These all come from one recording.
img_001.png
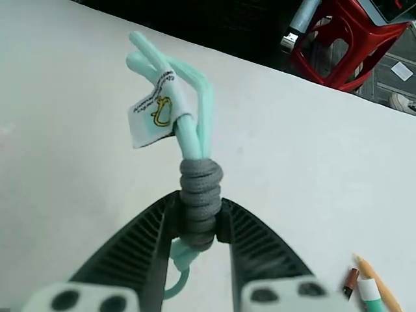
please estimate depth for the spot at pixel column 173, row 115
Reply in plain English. 12.5 centimetres from the camera.
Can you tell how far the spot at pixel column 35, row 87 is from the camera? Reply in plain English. 37.7 centimetres or so.
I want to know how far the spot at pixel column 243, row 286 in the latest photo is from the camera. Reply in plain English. 8.0 centimetres or so.
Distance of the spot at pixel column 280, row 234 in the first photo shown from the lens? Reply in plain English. 36.8 centimetres, roughly.
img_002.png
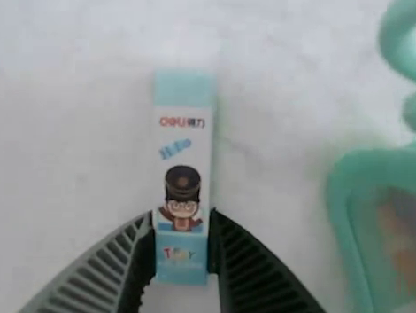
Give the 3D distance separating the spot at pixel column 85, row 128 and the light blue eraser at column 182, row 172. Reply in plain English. Around 5.2 centimetres.
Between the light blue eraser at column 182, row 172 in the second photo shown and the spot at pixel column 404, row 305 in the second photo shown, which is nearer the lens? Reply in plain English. The light blue eraser at column 182, row 172 in the second photo shown is closer to the camera.
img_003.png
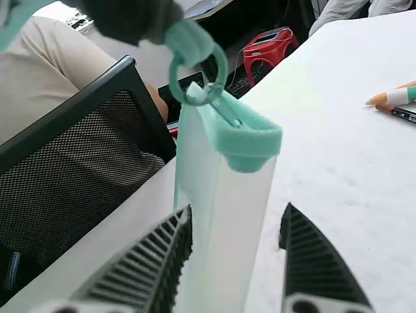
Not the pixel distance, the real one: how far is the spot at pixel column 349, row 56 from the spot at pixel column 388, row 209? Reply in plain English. About 32.9 centimetres apart.
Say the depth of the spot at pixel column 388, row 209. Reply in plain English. Maybe 25.6 centimetres.
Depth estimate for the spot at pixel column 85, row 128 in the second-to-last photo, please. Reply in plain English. Looks like 15.3 centimetres.
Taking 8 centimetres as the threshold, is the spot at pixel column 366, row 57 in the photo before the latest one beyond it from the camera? yes
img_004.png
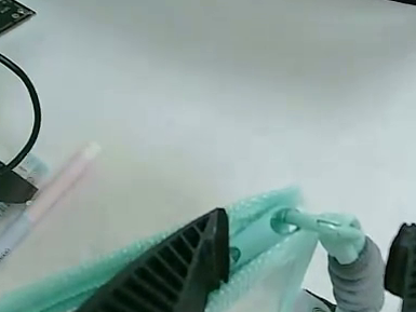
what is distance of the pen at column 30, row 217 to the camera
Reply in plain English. 33.8 centimetres, roughly.
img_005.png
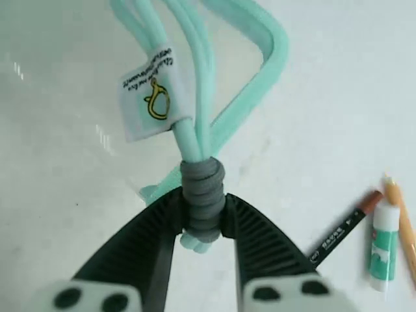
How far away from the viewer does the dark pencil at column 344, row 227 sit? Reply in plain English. 29.6 centimetres, roughly.
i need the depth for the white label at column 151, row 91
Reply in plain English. About 12.3 centimetres.
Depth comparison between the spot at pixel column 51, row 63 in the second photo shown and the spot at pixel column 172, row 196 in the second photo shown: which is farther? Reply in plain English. It's the spot at pixel column 51, row 63 in the second photo shown.
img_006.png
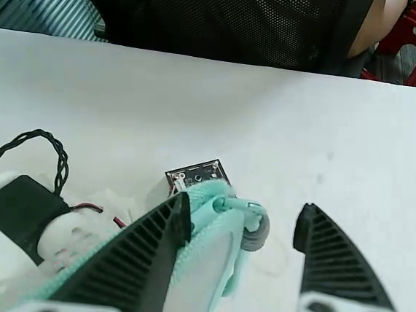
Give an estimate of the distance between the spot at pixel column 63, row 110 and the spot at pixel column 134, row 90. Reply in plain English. Approximately 7.3 centimetres.
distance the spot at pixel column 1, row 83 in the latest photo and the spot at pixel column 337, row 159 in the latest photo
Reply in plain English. About 34.9 centimetres, straight-line.
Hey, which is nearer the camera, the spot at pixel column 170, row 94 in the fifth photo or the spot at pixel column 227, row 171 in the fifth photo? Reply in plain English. It looks like the spot at pixel column 170, row 94 in the fifth photo is nearer.
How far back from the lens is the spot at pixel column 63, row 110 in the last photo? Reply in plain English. The depth is 33.5 centimetres.
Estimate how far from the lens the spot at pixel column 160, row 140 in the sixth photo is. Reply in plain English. Somewhere near 32.1 centimetres.
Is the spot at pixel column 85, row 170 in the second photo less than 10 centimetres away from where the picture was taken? no
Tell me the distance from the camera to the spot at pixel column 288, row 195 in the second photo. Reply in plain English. Maybe 15.0 centimetres.
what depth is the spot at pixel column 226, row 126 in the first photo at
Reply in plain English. It's about 40.9 centimetres away.
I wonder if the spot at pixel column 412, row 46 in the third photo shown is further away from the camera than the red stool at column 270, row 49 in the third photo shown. no
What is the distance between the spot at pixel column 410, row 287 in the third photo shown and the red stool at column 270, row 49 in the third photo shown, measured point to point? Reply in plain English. approx 170.0 centimetres
